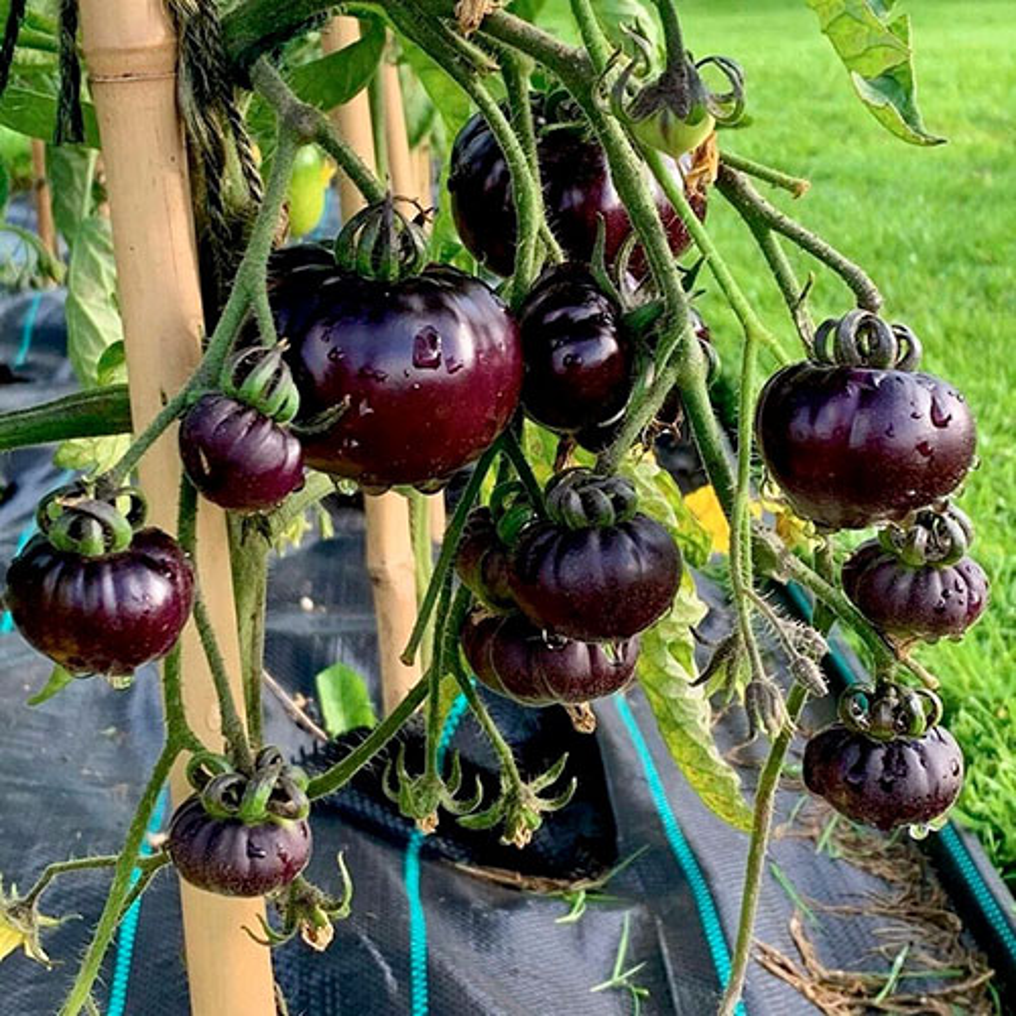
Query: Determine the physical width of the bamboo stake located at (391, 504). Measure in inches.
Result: 0.7 in.
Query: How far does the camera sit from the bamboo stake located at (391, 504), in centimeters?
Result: 100.7 cm.
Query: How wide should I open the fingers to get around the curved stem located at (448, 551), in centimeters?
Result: 0.3 cm.
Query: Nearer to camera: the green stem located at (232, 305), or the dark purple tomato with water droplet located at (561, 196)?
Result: The green stem.
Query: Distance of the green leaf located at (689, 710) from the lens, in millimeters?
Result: 659 mm.
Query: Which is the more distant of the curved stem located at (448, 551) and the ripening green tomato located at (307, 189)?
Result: The ripening green tomato.
